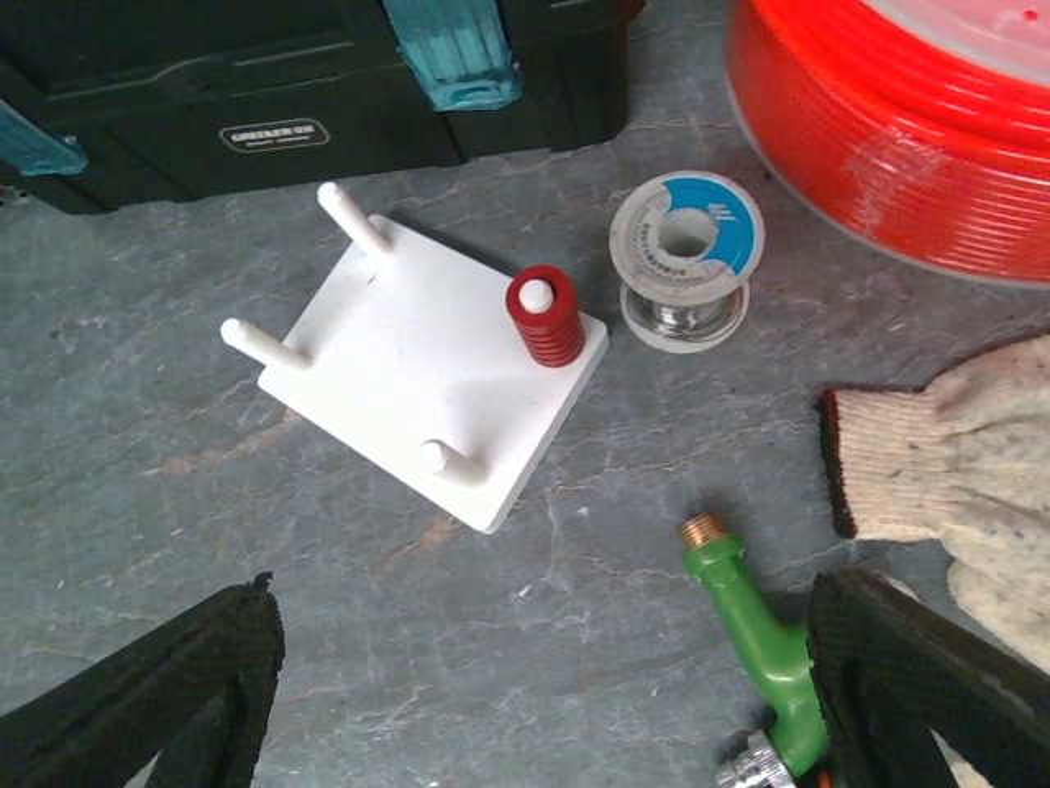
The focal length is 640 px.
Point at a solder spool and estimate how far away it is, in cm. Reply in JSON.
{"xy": [686, 237], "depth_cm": 27.7}
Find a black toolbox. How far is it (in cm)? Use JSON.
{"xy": [184, 97], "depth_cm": 30.5}
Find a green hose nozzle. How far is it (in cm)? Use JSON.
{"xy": [771, 649], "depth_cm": 25.5}
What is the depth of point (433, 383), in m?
0.331
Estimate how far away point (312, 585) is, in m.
0.328
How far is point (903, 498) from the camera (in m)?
0.273
